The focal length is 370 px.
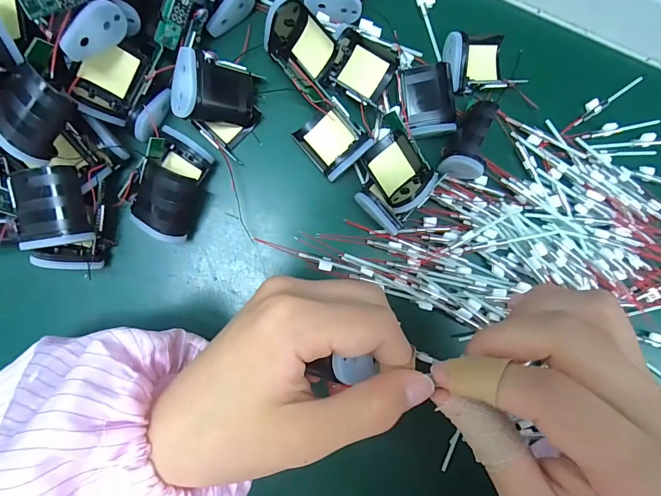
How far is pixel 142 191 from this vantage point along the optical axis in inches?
8.59

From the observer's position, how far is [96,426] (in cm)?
12.9

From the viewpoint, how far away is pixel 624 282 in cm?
25.6

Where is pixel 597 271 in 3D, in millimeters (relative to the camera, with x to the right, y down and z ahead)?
(176, 16, 245)

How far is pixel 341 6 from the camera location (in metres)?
0.24

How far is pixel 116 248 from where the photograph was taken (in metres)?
0.23

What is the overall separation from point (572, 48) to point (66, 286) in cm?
37.2

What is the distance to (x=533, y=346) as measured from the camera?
0.450 feet

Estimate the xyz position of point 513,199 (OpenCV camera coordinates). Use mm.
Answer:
(125, -33, 255)

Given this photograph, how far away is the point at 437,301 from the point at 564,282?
0.09 metres

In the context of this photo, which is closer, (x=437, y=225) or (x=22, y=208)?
(x=22, y=208)

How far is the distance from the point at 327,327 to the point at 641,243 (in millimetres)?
251

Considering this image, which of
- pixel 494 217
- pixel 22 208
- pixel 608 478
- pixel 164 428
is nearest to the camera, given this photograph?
pixel 608 478

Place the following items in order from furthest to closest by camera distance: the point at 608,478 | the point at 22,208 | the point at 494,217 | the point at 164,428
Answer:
the point at 494,217
the point at 22,208
the point at 164,428
the point at 608,478

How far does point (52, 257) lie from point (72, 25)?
124 mm

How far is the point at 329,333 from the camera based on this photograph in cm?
13.3

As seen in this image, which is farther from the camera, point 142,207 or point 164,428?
point 142,207

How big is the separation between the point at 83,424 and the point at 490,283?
0.23 meters

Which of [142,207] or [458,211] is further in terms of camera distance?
[458,211]

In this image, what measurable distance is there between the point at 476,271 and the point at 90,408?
223 mm

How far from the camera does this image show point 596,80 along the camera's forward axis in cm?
26.4

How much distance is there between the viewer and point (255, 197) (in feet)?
0.82

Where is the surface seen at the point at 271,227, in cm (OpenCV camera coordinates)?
(-4.0, -1.4, 25.5)
